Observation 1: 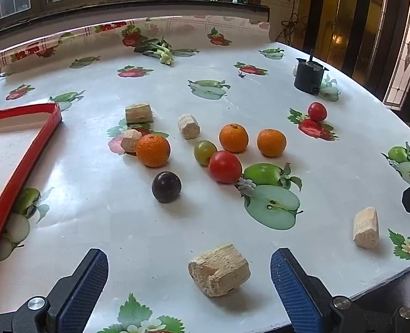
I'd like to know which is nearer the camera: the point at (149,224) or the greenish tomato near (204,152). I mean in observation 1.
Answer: point at (149,224)
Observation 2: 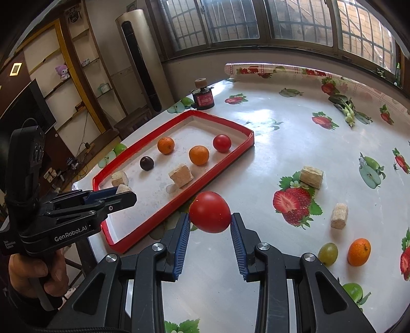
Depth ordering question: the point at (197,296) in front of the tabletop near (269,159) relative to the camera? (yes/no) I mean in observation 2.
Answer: yes
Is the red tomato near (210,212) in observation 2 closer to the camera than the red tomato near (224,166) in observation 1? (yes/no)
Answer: yes
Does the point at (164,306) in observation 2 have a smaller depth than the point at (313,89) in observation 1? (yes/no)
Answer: yes
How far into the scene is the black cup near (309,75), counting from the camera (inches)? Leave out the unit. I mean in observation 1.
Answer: 18.0
